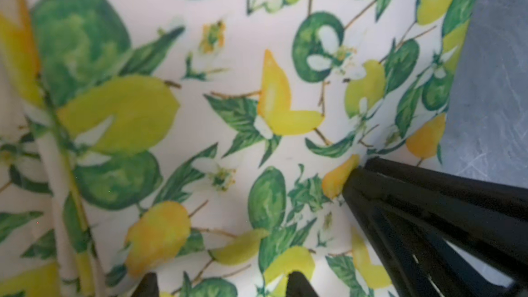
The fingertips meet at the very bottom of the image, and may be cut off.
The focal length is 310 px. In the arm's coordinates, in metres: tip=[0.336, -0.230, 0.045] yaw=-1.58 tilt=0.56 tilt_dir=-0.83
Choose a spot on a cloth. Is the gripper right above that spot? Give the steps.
Cloth: at (222, 54)
Going straight down, the gripper lands at: (210, 265)
Error right in the picture ≈ -0.003 m
Error up in the picture ≈ 0.067 m
Picture right, in the arm's axes = (cos(yaw), sin(yaw)) = (cos(-1.58), sin(-1.58)) = (-0.009, -1.000)
Picture up, in the arm's axes = (-sin(yaw), cos(yaw)) = (1.000, -0.009)
Move = error right × picture right + error up × picture up = -0.003 × (-0.009, -1.000) + 0.067 × (1.000, -0.009) = (0.067, 0.002) m
Goal = tip + move = (0.336, -0.230) + (0.067, 0.002) = (0.403, -0.228) m
Distance to move = √(0.067² + 0.002²) = 0.067 m
Lined up (within 0.02 m)? 0.067 ≥ 0.02, so no
